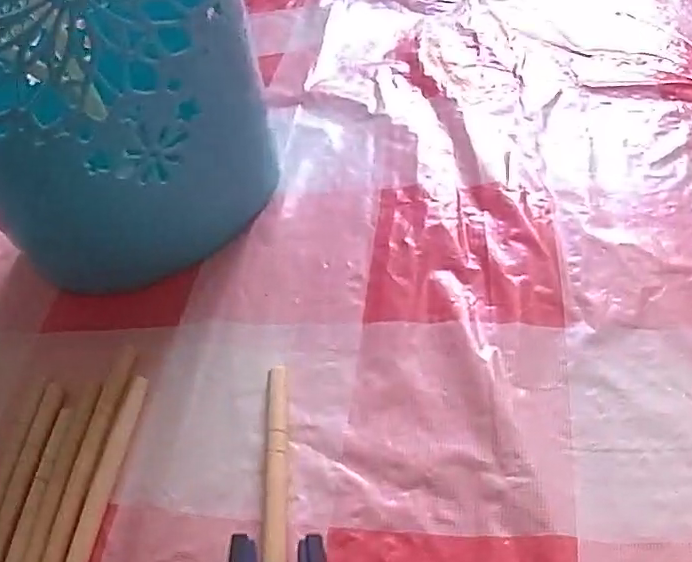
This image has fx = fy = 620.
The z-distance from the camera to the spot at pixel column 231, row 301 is 17.8 cm.
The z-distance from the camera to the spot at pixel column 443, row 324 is 15.9 cm.
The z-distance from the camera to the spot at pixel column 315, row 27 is 29.5 cm.
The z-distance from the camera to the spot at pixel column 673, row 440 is 12.5 cm.
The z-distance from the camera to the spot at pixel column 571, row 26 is 26.0 cm.
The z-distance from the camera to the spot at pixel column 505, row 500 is 12.3 cm.
